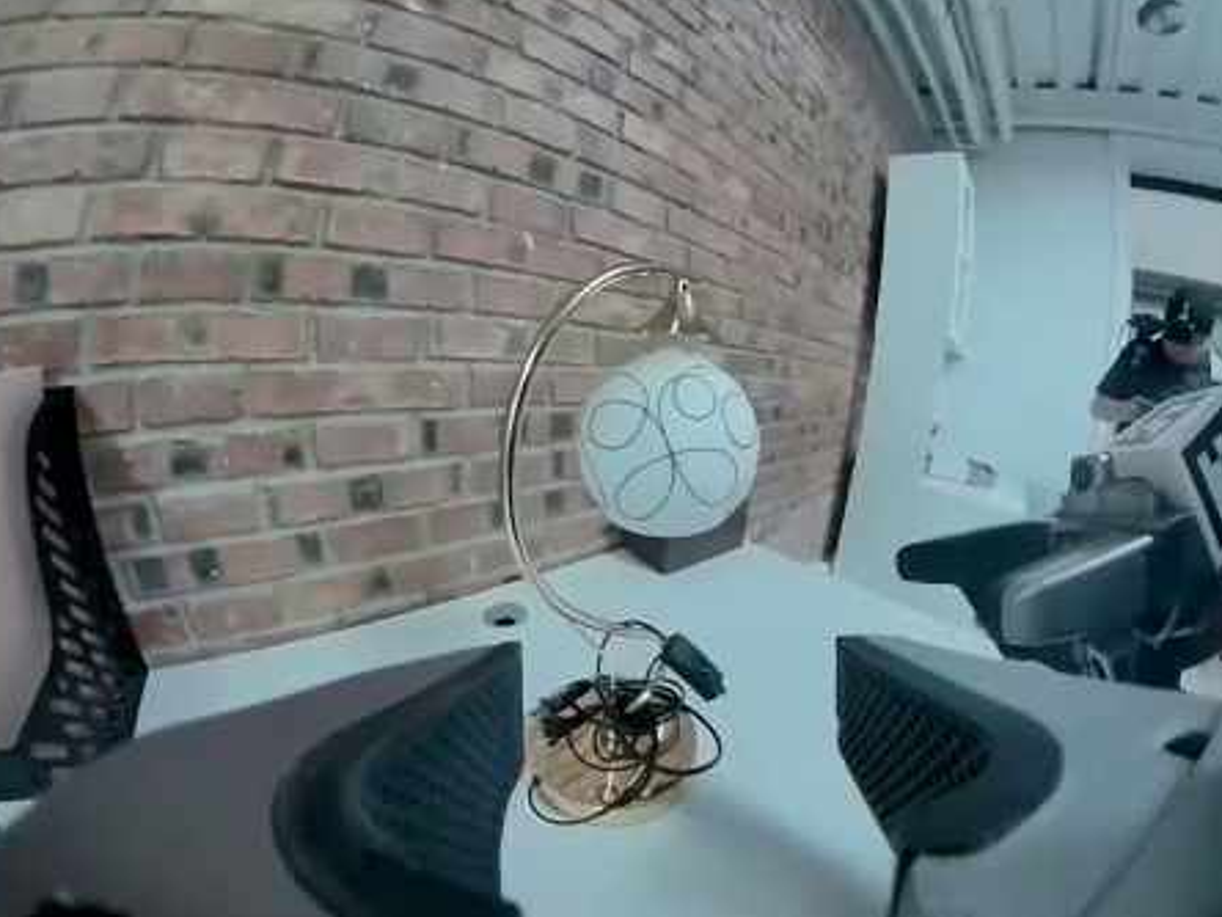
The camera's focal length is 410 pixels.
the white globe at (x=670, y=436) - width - 11.8 cm
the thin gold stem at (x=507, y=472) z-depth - 20.3 cm
